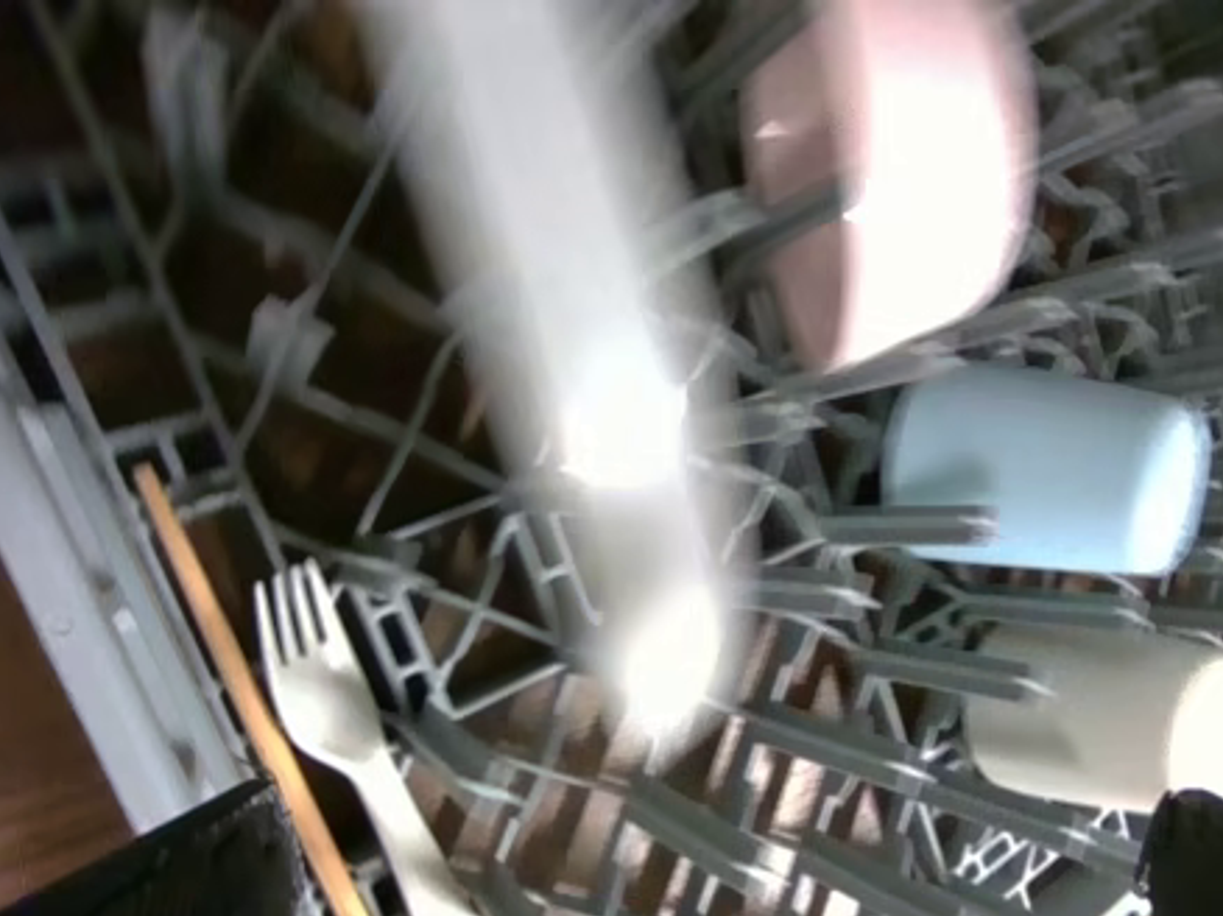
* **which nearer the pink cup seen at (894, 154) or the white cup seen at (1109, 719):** the pink cup
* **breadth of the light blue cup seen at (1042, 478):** 0.065 meters
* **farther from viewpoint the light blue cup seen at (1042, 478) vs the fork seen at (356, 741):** the light blue cup
